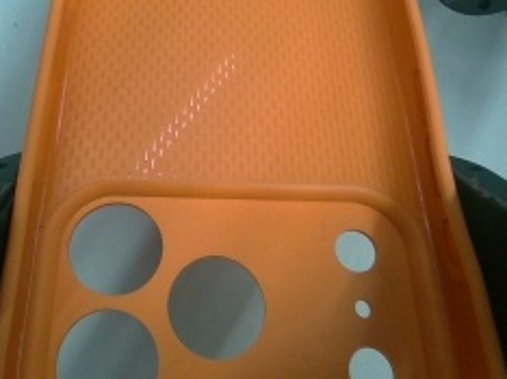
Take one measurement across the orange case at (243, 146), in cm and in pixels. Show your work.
Actual size ~ 6.9 cm
Edge pixels: (27, 146), (443, 146)
Size in the image = 443 - 27 = 416 px
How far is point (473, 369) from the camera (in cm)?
6.7
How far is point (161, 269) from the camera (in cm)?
7.5
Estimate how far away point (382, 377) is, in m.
0.143
